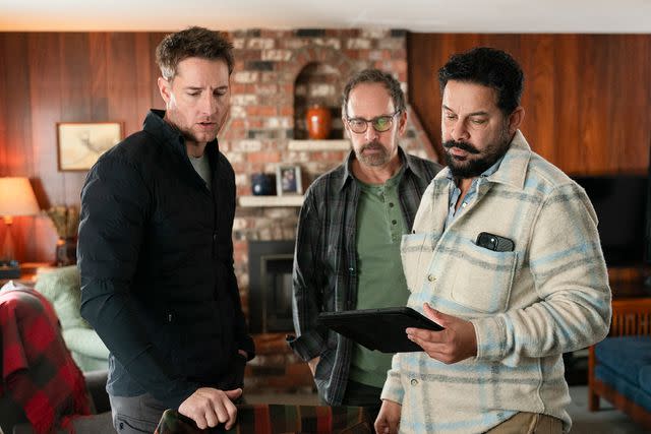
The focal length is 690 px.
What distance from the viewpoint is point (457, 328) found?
125 centimetres

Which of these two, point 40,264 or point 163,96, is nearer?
point 163,96

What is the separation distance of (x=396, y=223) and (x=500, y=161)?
2.27ft

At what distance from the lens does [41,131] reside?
5.57 m

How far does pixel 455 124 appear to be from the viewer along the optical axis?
4.71 feet

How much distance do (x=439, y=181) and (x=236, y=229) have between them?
395 cm

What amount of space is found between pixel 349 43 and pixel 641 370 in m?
3.16

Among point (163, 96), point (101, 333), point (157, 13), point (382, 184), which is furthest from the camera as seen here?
point (157, 13)

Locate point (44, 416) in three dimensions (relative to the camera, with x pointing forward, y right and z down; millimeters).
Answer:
(2354, -953, 675)

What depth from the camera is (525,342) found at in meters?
1.23

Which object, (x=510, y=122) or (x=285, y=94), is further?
(x=285, y=94)

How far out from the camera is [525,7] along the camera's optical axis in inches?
190

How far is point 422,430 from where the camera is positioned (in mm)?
1430

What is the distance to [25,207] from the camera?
16.9ft

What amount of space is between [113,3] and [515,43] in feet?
10.6

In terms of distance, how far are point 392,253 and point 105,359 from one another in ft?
7.65

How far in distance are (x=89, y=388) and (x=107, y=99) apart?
3244 mm

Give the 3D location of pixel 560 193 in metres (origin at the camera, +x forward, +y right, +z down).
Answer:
(1.27, 0.43, -0.04)

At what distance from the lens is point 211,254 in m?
1.65

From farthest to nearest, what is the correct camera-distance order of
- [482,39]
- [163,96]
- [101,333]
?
[482,39] > [163,96] > [101,333]

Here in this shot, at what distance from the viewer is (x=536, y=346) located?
1.23m

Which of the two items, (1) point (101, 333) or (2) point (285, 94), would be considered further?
(2) point (285, 94)

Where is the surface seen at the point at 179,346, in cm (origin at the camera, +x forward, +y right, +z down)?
(158, -33, 29)
